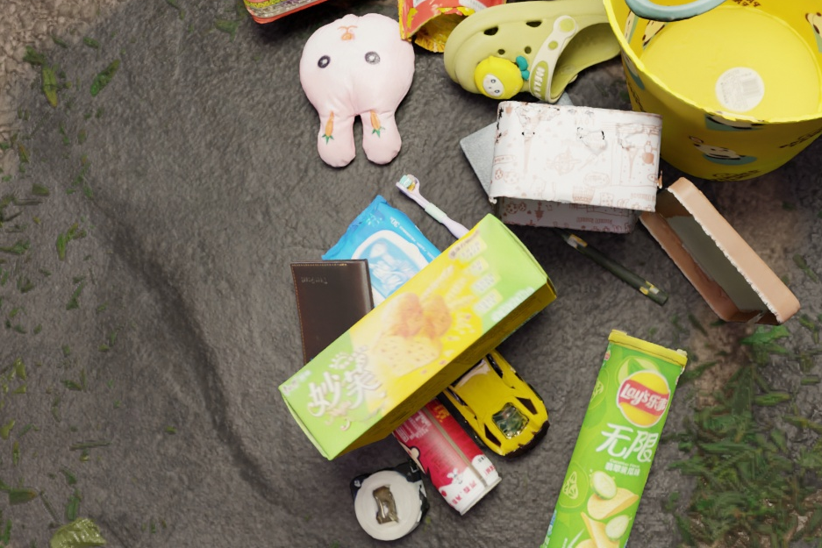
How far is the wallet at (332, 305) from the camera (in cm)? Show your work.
Edge pixels: (308, 261), (307, 362)
Physical size ≈ 9.8 cm
Apparent size = √((308 − 307)² + (362 − 261)²) = 101 px
Focal length ≈ 800 px
Depth = focal length × physical size ÷ apparent size = 800 × 9.8 ÷ 101 = 77.6 cm
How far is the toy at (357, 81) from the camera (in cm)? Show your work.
Edge pixels: (347, 14), (347, 165)
Physical size ≈ 15.6 cm
Apparent size = 165 − 14 = 151 px
Depth = focal length × physical size ÷ apparent size = 800 × 15.6 ÷ 151 = 82.6 cm
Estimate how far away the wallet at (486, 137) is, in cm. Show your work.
Edge pixels: (468, 161), (572, 105)
Physical size ≈ 11.7 cm
Apparent size = √((572 − 468)² + (161 − 105)²) = 118 px
Depth = focal length × physical size ÷ apparent size = 800 × 11.7 ÷ 118 = 79.3 cm
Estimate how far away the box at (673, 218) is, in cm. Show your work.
Edge pixels: (493, 149), (799, 306)
Physical size ≈ 28.9 cm
Apparent size = √((799 − 493)² + (306 − 149)²) = 344 px
Depth = focal length × physical size ÷ apparent size = 800 × 28.9 ÷ 344 = 67.2 cm
